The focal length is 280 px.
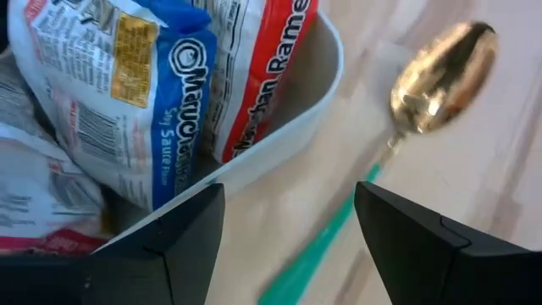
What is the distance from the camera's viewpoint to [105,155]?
12.6cm

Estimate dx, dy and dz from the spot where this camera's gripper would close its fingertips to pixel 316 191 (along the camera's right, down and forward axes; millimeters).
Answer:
(18, 7, 60)

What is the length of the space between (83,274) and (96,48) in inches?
3.44

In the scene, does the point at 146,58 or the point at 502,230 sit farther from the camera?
the point at 502,230

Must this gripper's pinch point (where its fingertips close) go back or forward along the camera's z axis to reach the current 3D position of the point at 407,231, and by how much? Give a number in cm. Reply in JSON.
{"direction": "back", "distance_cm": 3.0}

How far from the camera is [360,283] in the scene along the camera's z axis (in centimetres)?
15.5

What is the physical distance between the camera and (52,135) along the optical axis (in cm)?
13.1

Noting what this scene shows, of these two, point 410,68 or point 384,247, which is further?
point 410,68

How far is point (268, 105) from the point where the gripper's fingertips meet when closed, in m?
0.044

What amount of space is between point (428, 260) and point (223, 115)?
0.097 m

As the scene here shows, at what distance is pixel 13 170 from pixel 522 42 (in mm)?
268

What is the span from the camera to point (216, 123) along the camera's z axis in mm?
134

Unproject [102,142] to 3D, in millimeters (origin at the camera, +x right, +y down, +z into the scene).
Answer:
(-73, -3, 120)

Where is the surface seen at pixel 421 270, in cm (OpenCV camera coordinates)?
(4.1, 3.2, 7.4)

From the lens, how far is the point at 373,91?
175mm

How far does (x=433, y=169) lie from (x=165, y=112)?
0.149 m

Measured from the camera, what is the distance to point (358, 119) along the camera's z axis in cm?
17.3

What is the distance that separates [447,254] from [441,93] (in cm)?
11.5

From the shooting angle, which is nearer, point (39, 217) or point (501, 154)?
point (39, 217)

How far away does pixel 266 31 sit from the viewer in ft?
0.319

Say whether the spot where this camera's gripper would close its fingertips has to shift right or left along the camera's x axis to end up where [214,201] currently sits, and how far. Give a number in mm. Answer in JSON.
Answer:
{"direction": "left", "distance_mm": 29}

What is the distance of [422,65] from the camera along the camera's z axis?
153mm

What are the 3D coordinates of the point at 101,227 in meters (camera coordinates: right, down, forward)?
(-0.091, 0.042, 0.148)

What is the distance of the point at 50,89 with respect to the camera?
11.4cm

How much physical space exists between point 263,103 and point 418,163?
0.339 feet
